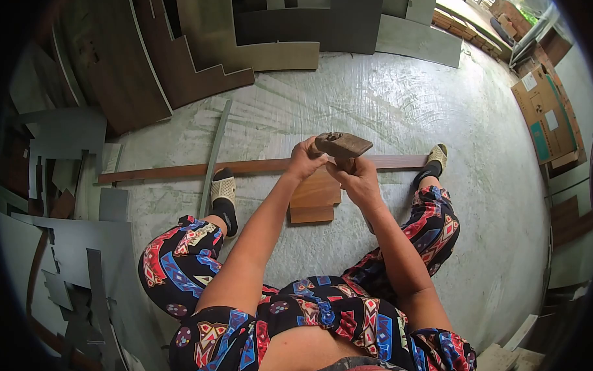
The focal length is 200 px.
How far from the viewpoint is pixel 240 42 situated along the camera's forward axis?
2.141 ft

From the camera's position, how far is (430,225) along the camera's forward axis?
33.8cm

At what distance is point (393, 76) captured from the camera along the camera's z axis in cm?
80.2

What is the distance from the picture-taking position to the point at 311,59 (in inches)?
28.32

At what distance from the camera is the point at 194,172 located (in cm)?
66.9

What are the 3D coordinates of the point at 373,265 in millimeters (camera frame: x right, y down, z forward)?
(174, 184, 409)

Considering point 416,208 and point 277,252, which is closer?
point 416,208

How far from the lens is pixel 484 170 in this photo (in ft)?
2.414

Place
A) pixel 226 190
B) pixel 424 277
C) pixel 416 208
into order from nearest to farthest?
pixel 424 277 < pixel 416 208 < pixel 226 190

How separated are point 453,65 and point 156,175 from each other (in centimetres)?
185.5

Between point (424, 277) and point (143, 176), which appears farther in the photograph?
point (143, 176)

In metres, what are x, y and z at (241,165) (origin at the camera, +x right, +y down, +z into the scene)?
(-0.183, -0.065, 0.650)

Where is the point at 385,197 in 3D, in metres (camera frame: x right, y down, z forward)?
(0.322, 0.046, 0.676)

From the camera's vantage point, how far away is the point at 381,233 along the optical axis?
1.042 feet

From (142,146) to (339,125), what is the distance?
2.819 ft

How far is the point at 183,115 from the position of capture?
2.364 ft

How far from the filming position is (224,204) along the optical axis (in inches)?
23.48

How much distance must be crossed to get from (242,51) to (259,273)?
78.2 centimetres

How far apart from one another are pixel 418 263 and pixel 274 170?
52.2cm

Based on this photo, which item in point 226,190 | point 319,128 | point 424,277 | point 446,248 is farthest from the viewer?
point 319,128

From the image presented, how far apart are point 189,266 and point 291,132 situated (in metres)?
0.572

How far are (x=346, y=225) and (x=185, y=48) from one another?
921 mm
